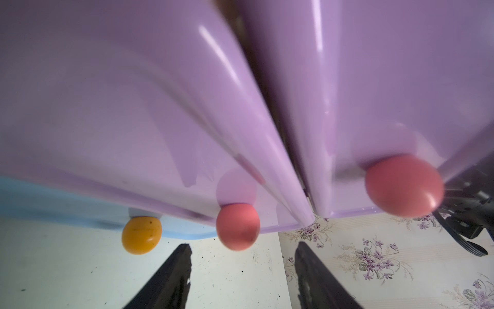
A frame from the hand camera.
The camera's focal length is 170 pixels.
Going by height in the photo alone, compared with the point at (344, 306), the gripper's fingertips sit higher.
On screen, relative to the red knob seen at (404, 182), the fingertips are lower.
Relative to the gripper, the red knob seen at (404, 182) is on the right.
